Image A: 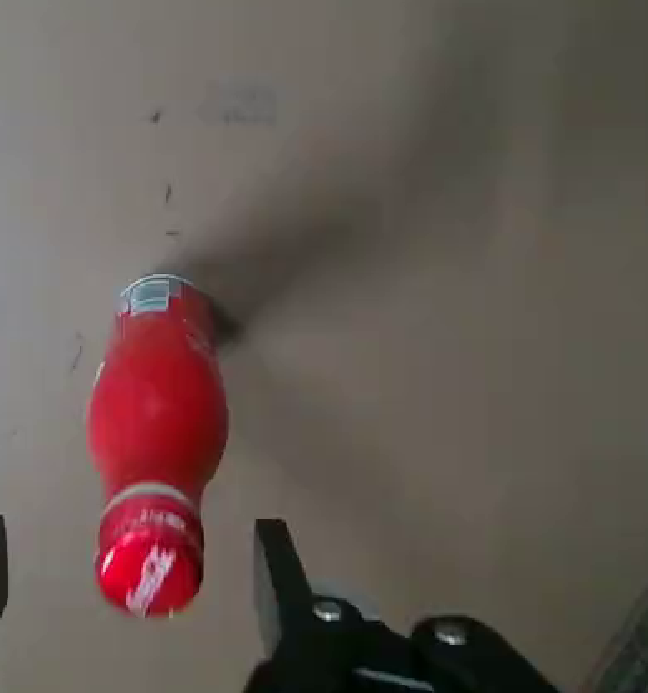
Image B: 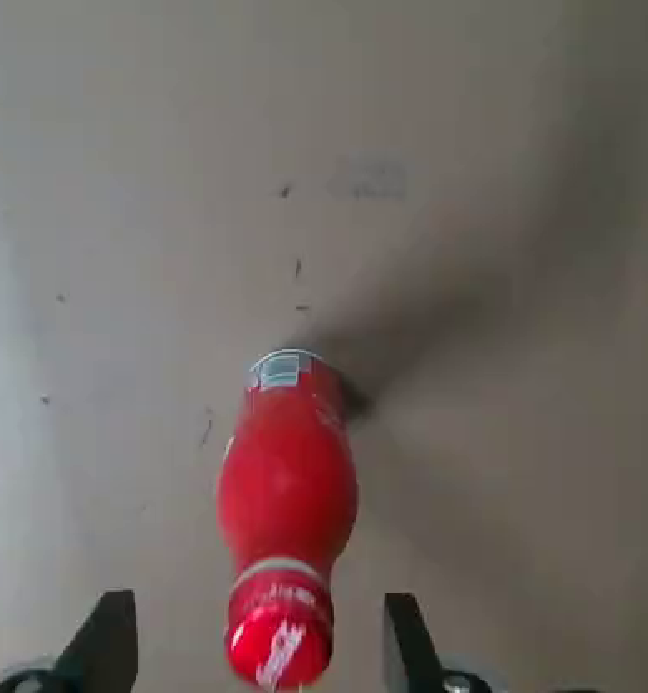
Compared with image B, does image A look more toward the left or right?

Right

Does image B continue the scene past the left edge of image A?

Yes

